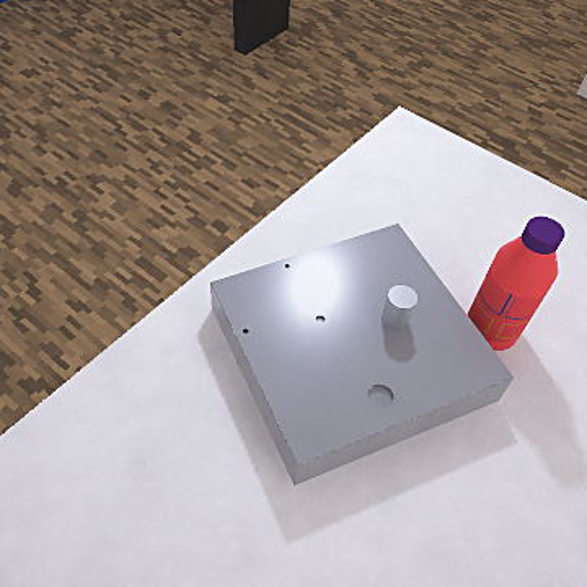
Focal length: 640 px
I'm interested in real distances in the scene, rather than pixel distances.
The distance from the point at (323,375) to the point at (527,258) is 19 cm.
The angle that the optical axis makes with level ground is 53 degrees.
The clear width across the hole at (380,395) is 2 cm.
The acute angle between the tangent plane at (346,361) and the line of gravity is 90 degrees.
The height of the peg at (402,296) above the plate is 3 cm.
